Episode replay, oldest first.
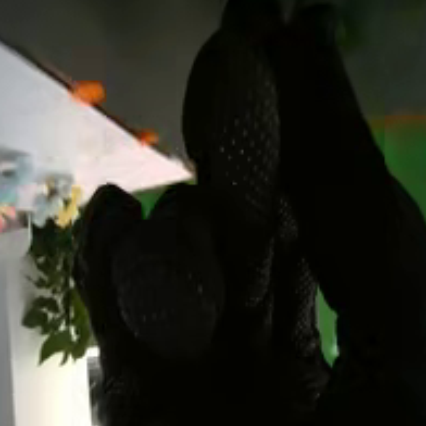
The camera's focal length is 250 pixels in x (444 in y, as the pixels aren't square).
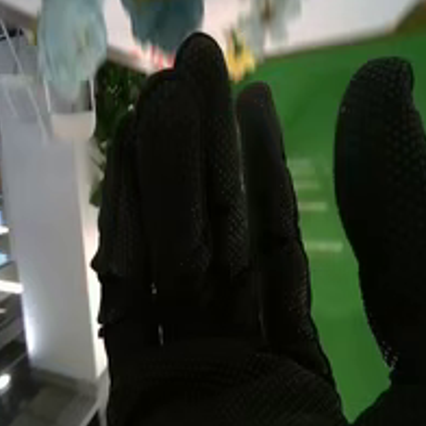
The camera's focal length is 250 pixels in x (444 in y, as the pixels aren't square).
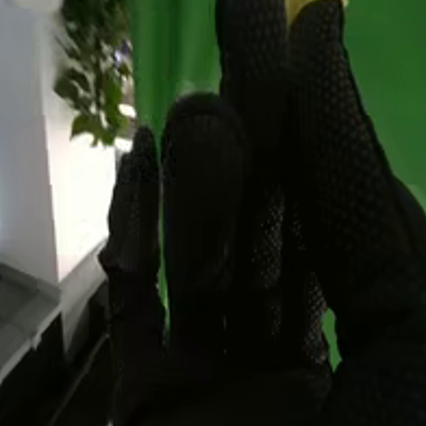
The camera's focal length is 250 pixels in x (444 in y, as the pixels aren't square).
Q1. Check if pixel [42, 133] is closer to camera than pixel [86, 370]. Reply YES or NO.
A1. YES.

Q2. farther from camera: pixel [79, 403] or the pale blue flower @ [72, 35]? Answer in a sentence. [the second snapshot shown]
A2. Pixel [79, 403], it's more distant.

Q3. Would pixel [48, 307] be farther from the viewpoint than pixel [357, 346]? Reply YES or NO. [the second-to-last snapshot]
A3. YES.

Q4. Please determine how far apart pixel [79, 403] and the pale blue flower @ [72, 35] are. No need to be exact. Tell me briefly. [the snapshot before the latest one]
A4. approx 3.3 m

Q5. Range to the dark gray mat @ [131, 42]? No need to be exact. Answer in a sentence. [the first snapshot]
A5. That's 0.1 m.

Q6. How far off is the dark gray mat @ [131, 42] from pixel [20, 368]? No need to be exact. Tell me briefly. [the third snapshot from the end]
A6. Estimated: 3.0 m.

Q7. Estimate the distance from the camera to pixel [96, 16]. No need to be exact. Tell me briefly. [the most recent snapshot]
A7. About 2.3 m from the camera.

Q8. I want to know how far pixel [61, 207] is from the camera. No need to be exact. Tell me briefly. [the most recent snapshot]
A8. 2.6 m, roughly.

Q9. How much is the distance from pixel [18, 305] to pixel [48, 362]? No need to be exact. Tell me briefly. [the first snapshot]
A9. Somewhere around 0.5 m.

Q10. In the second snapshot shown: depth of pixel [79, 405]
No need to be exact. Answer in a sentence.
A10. I'd estimate 2.8 m.

